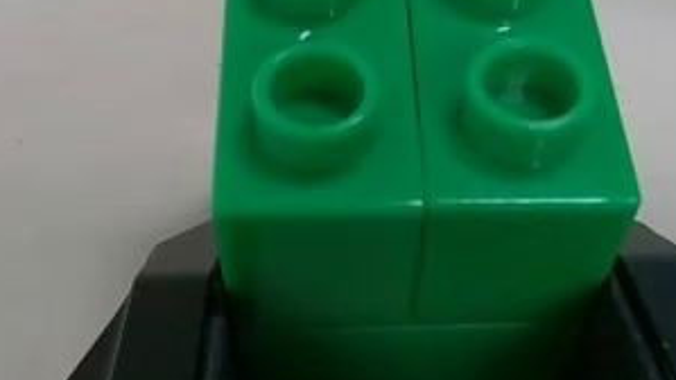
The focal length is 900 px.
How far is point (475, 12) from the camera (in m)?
0.081
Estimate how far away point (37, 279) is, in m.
0.096
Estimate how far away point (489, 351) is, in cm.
8.5
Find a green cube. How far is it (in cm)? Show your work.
Position in the image: (530, 188)
Opposite edges: (422, 115), (616, 110)
Apparent size = sqrt((616 - 422)^2 + (115 - 110)^2) = 194 px
Physical size ≈ 1.6 cm
Distance from the camera = focal length * physical size / apparent size = 900 * 1.6 / 194 = 7.4 cm
